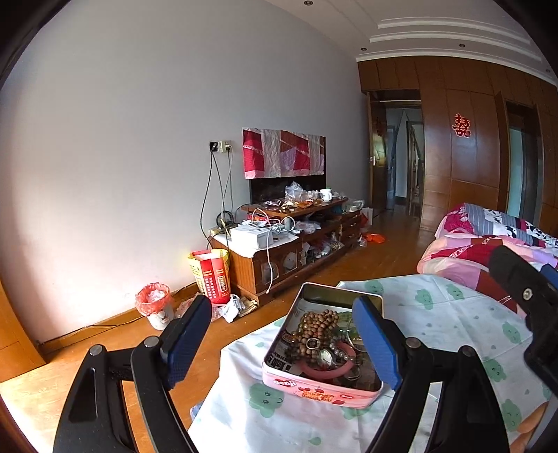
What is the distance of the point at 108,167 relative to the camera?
34.05 inches

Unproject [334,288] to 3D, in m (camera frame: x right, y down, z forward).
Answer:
(0.094, 0.083, 0.360)

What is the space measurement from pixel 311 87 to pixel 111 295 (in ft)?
8.21

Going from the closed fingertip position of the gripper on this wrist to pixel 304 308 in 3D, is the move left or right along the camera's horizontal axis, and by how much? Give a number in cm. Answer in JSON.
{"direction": "right", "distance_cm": 4.1}

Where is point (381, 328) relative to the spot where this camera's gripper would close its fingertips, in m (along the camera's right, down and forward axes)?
(0.046, 0.005, -0.046)

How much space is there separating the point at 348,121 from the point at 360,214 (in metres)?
1.33

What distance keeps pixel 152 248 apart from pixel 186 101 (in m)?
0.97

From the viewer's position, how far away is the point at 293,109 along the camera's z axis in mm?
1697

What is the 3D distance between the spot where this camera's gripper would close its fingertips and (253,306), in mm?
1196

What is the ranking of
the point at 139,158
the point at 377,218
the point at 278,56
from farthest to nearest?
the point at 377,218 → the point at 278,56 → the point at 139,158

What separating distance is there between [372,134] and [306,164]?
1.74m

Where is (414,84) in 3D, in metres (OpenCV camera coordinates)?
(1.860, -2.182, 1.960)

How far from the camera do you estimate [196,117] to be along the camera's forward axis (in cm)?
115.4

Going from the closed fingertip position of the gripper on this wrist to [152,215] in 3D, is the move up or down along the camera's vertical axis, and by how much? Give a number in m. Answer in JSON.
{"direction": "up", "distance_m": 0.190}

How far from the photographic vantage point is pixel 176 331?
79mm

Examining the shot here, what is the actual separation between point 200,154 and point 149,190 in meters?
0.41

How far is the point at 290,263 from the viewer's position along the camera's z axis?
141.8 centimetres

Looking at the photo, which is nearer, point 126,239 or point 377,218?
point 126,239

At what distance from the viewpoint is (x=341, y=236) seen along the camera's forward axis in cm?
183.6

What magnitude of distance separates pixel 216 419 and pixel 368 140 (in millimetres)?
3473

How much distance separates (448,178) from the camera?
83.32 inches

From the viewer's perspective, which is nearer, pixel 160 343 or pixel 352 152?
pixel 160 343

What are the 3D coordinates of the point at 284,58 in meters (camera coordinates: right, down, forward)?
(0.028, -1.706, 1.463)

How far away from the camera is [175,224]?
124.6cm

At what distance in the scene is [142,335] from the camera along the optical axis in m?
1.00

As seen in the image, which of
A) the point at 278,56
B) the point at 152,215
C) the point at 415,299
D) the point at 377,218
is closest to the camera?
the point at 415,299

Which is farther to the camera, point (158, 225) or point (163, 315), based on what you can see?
point (158, 225)
